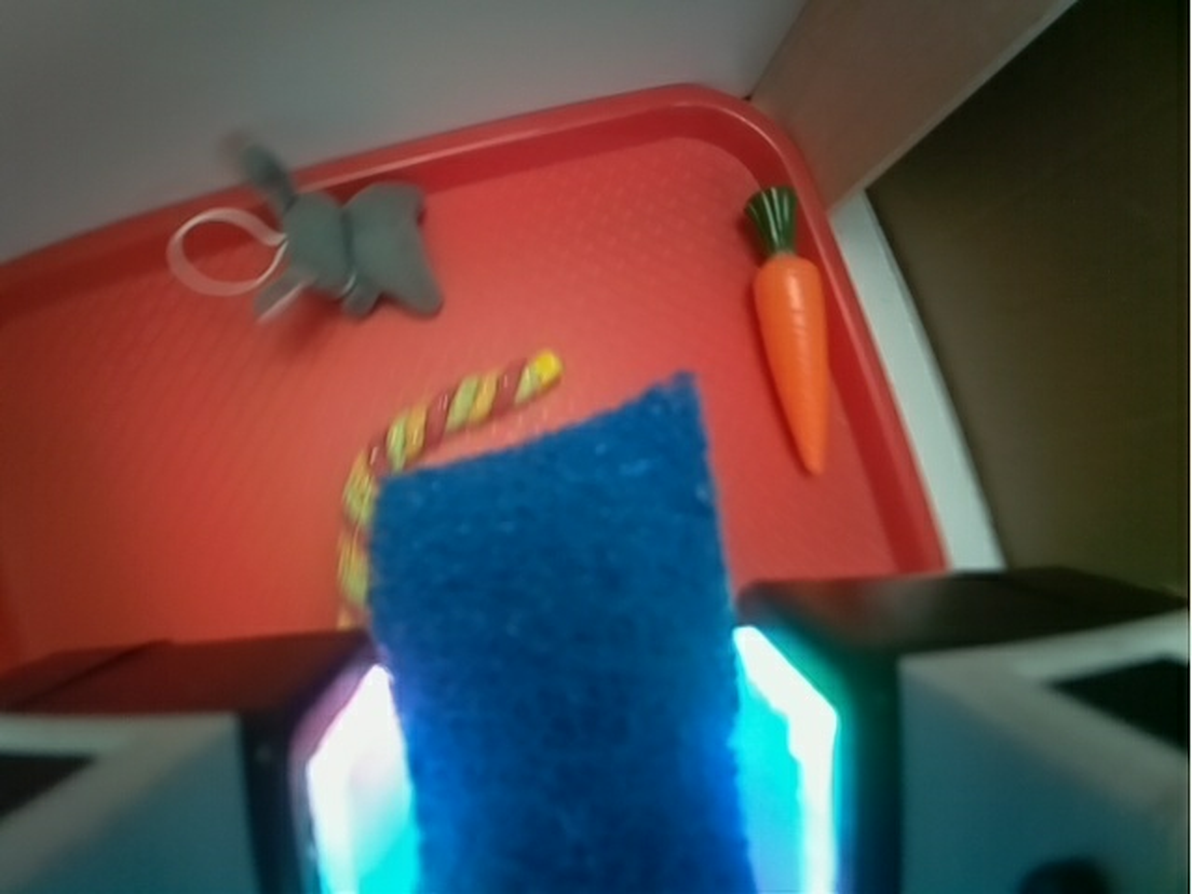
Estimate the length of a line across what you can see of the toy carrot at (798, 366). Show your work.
Real size ≈ 12.8 cm
Opposite edges: (771, 189), (815, 474)
Apparent size = √((815 − 771)² + (474 − 189)²) = 288 px
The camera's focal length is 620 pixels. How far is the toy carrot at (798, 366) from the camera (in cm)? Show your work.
Distance = focal length × real size ÷ apparent size = 620 × 12.8 ÷ 288 = 27.6 cm
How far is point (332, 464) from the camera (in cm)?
25.9
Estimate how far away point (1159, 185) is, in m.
0.175
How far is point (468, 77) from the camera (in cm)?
23.7
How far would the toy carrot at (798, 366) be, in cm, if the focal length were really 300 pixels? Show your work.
Distance = focal length × real size ÷ apparent size = 300 × 12.8 ÷ 288 = 13.3 cm
